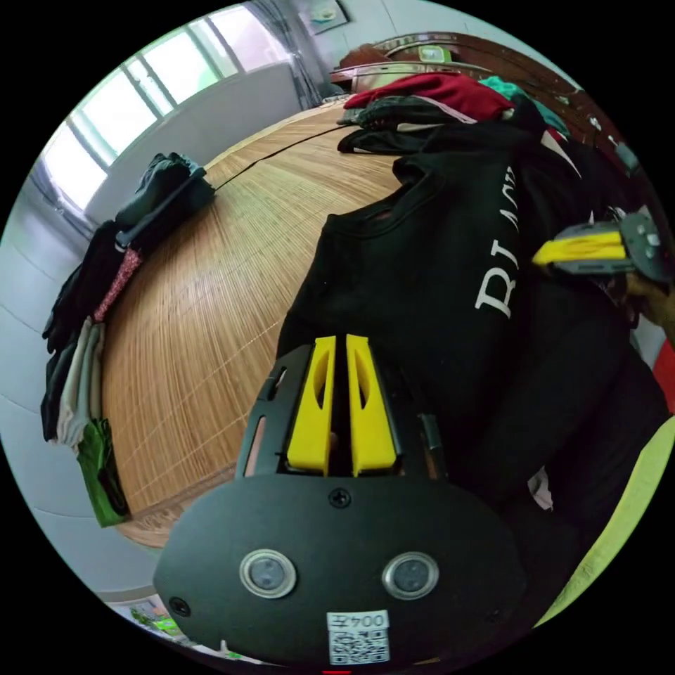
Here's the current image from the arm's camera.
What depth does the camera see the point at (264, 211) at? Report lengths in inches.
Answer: About 14.3 in.
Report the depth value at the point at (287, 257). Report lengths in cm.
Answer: About 28.4 cm.
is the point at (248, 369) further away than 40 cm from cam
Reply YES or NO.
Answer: NO.
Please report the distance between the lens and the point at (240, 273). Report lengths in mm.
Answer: About 303 mm.
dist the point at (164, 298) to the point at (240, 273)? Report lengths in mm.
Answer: About 262 mm.
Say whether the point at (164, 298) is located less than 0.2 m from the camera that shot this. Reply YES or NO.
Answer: NO.
